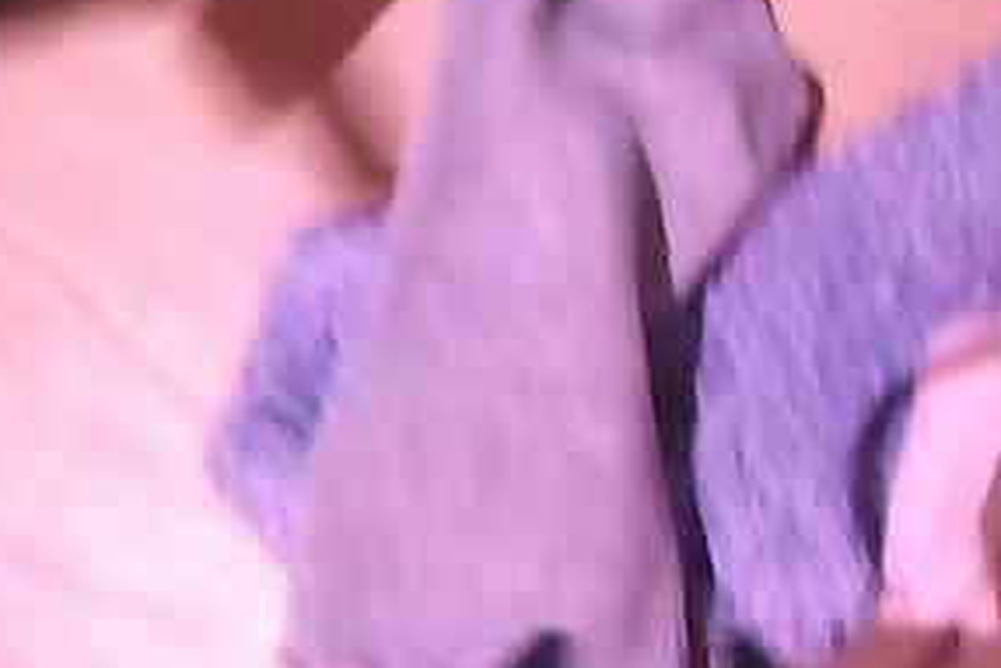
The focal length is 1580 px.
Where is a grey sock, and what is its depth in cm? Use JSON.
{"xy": [614, 85], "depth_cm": 30.9}
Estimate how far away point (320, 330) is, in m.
0.320
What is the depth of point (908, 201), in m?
0.312
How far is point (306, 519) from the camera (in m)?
0.283
